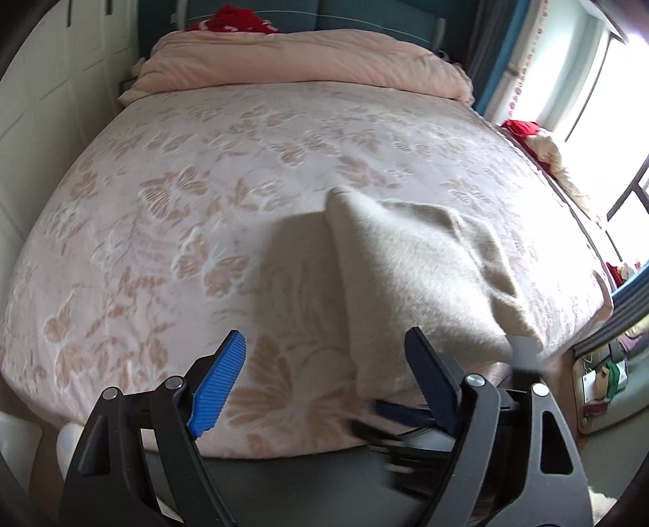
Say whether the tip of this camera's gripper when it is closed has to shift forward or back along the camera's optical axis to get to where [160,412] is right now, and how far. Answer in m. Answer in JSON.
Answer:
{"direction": "back", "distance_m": 0.073}

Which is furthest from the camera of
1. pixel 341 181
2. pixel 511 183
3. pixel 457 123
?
pixel 457 123

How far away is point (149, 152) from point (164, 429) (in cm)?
57.5

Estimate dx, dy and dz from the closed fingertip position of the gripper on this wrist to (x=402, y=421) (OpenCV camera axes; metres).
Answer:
(0.062, 0.091, 0.032)

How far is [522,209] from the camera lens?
21.13 inches

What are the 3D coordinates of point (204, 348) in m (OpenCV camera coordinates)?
(-0.127, 0.090, 0.231)

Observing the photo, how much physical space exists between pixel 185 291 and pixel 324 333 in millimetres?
170

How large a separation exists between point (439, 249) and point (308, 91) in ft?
2.48

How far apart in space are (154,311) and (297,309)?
172 millimetres

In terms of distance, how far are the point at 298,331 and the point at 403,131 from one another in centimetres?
64.0

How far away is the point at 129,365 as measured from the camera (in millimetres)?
197

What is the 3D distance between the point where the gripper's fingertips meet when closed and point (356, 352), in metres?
0.10

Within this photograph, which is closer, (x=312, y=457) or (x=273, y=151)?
(x=312, y=457)

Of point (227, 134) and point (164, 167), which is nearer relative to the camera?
point (164, 167)

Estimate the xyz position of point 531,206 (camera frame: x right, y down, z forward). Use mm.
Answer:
(639, -177, 563)

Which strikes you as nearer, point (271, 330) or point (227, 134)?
point (271, 330)

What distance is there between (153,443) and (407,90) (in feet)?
4.83

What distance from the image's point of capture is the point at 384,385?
19.2 centimetres

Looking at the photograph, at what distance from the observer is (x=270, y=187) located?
387 mm

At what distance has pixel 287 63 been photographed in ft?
2.36

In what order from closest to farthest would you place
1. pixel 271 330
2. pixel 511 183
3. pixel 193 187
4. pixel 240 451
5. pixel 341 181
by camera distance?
pixel 240 451 < pixel 271 330 < pixel 193 187 < pixel 341 181 < pixel 511 183

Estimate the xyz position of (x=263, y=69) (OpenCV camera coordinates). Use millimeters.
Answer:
(-232, -729, 708)

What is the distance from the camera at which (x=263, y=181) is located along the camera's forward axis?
39.4 centimetres

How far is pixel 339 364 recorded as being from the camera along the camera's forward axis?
251mm

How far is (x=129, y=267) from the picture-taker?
262 mm

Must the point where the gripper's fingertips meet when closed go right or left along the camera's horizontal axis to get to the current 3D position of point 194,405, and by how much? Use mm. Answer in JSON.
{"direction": "left", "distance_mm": 43}

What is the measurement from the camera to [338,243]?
29.7 cm
